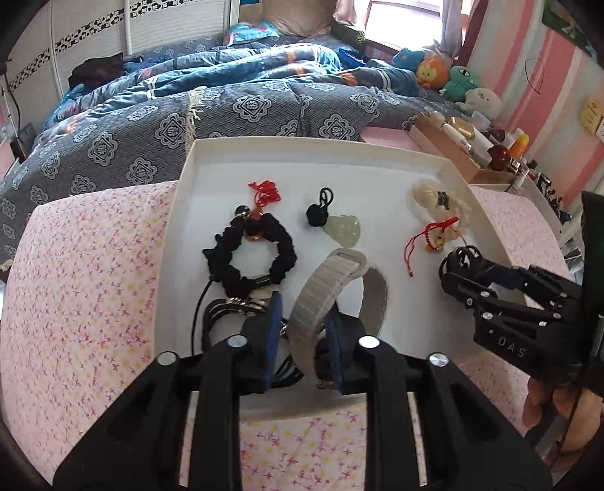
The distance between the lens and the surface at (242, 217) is 174 mm.
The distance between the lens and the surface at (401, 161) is 265 mm.
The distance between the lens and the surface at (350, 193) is 236 mm.
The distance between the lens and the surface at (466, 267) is 164 mm.
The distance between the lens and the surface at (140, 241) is 173 mm.
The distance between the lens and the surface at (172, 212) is 154 mm.
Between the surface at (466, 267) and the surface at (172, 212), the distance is 242 mm.
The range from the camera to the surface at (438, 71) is 759 mm.
